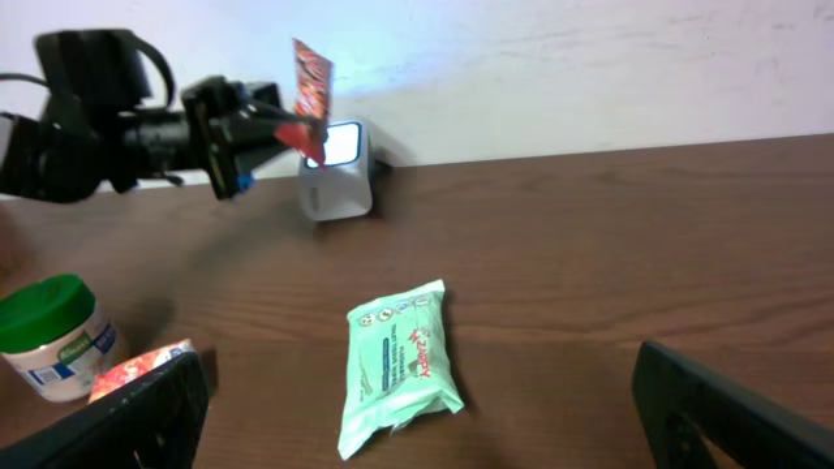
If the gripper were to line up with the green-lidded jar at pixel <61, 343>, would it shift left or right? Relative to my fingers, the green-lidded jar at pixel <61, 343> is on my left.
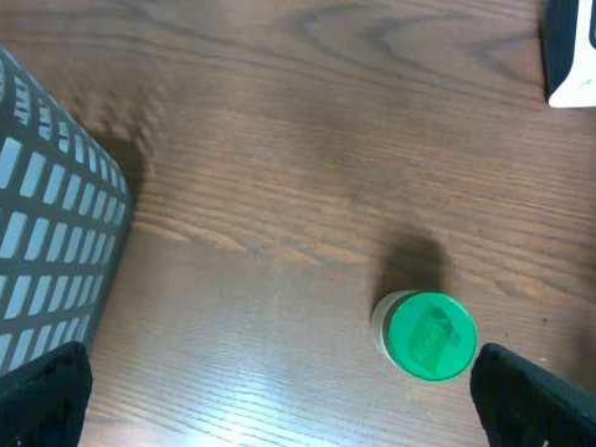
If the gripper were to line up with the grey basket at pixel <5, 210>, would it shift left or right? Relative to my fingers, the grey basket at pixel <5, 210> is on my left.
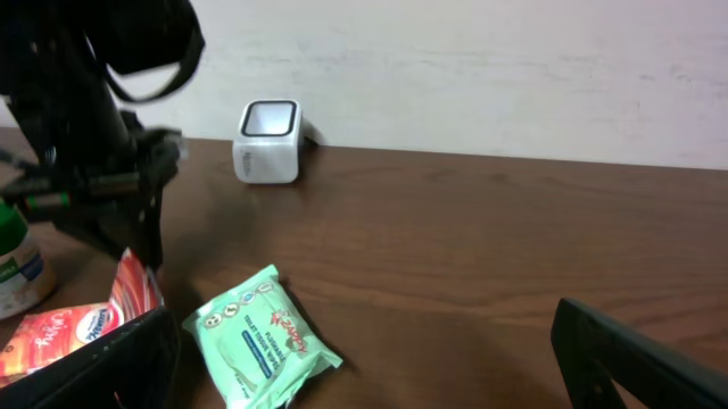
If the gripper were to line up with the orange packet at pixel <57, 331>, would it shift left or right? Relative to my fingers, the orange packet at pixel <57, 331> is on my left.
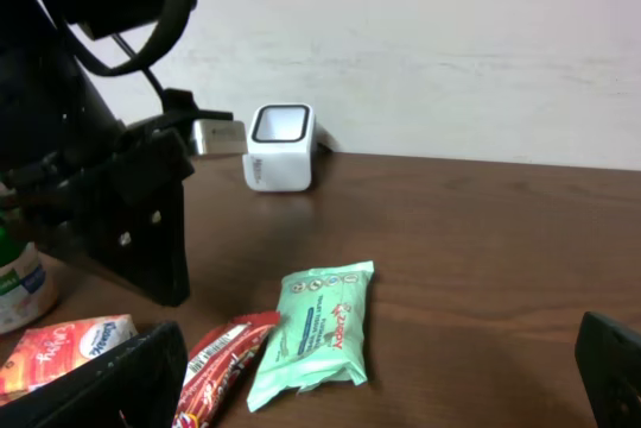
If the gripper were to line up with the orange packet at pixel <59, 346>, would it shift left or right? Relative to my fingers, the orange packet at pixel <59, 346> is on my left.
